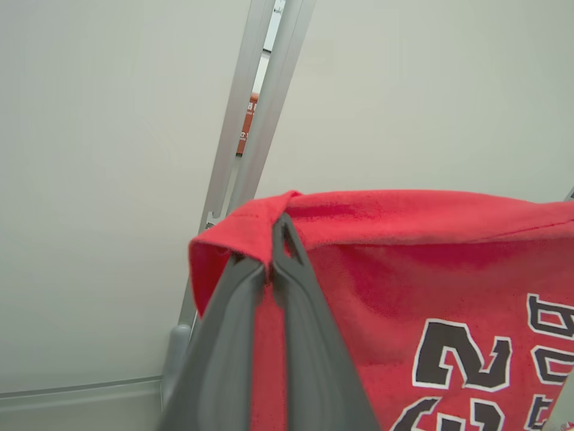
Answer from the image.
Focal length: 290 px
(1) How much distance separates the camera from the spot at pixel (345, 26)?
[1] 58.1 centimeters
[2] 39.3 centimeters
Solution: [2] 39.3 centimeters
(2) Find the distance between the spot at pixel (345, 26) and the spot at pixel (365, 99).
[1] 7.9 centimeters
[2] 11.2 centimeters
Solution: [2] 11.2 centimeters
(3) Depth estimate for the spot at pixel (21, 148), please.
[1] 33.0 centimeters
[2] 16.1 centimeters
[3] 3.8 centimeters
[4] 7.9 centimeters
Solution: [1] 33.0 centimeters
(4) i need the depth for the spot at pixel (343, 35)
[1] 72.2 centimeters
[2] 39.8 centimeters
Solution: [2] 39.8 centimeters
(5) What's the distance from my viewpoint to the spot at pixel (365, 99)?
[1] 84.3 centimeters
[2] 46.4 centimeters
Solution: [2] 46.4 centimeters
